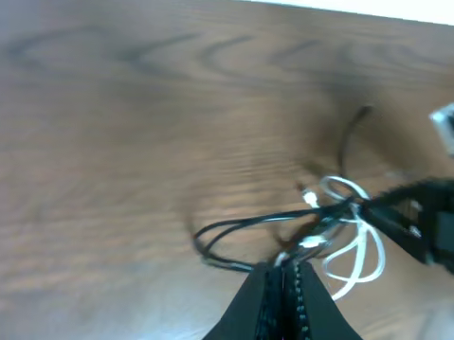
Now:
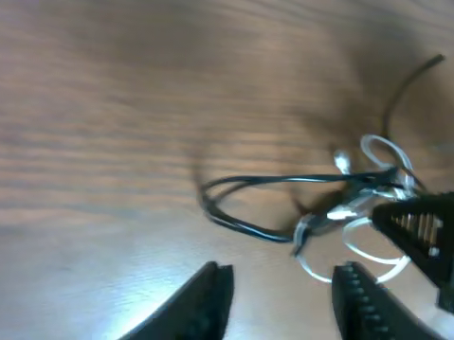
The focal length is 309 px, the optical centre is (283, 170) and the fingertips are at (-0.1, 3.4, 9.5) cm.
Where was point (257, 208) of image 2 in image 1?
[244, 247]
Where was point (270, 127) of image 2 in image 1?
[246, 178]
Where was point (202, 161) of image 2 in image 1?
[192, 214]
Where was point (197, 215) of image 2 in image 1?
[194, 260]
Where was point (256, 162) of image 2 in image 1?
[238, 208]
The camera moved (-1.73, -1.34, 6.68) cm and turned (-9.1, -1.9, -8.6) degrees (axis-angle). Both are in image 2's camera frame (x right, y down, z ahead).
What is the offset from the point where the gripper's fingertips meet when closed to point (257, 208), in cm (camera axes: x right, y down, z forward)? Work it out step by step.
Same point in image 1: (244, 247)
Lens distortion: small
With the camera's turn undone = (244, 247) rotated by (9.1, 1.9, 8.6) degrees = (248, 191)
Shift in y = 191 - 208 = -17 px
Pixels from centre = 191 - 170 = 21 px
Depth = (focal length · move down - pixels from centre · move ahead) / shift = (309 · (-1.34) - 21 · 6.68) / (-17) = (-414.06 - 140.28) / (-17) = -554.34 / (-17) = 32.6 cm
Right of the camera = (x - centre x) · depth / focal length = (257 - 283) · 32.6 / 309 = -2.7 cm
Down from the camera = (y - centre y) · depth / focal length = (208 - 170) · 32.6 / 309 = 4.0 cm
From the fingertips = (right, down, depth) - fingertips = (-2.7, 4.0, 32.6) - (-0.1, 3.4, 9.5) = (-2.6, 0.6, 23.1) cm
Between the fingers? no
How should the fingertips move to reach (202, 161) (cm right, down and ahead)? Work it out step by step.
Same point in image 1: (192, 214)
Lens distortion: small
With the camera's turn undone = (192, 214) rotated by (9.1, 1.9, 8.6) degrees = (202, 152)
Shift in y = 152 - 161 = -9 px, too small to triangulate
Depth ≈ 29.7 cm
Right of the camera = (x - centre x) · depth / focal length = (202 - 283) · 29.7 / 309 = -7.8 cm
Down from the camera = (y - centre y) · depth / focal length = (161 - 170) · 29.7 / 309 = -0.9 cm
From the fingertips = (right, down, depth) - fingertips = (-7.8, -0.9, 29.7) - (-0.1, 3.4, 9.5) = (-7.7, -4.3, 20.2) cm
Between the fingers? no
